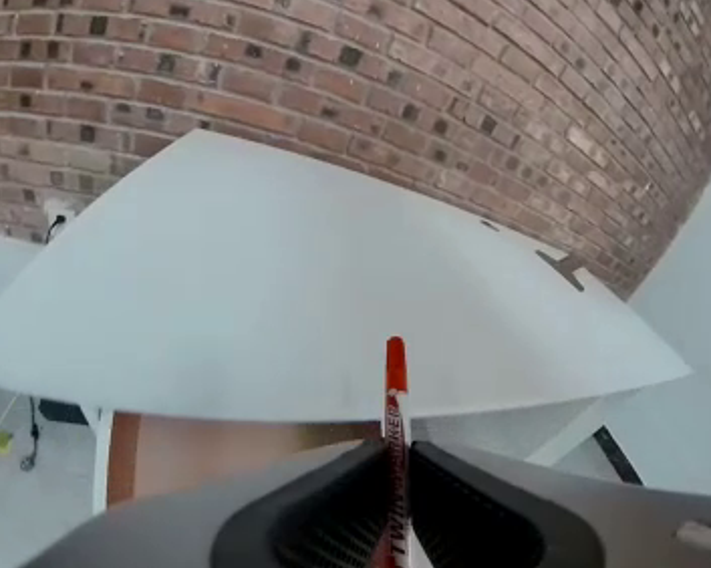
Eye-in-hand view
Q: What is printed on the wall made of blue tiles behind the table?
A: The wall behind the table is not blue tile; it is reddish-brown brick, and no printing is visible on it.
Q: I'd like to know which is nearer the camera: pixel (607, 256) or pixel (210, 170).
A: That would be pixel (210, 170).
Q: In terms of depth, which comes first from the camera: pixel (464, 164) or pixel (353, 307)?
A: I'd say pixel (353, 307).
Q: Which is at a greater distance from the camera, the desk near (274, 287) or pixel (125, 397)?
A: I'd go with the desk near (274, 287).
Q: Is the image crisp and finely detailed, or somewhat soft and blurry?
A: Somewhat soft and blurry
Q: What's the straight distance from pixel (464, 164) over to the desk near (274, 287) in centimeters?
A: Looks like 68.7 cm.
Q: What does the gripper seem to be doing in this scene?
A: It seems to be holding a marker over a white tabletop, perhaps to place it or after picking it up.
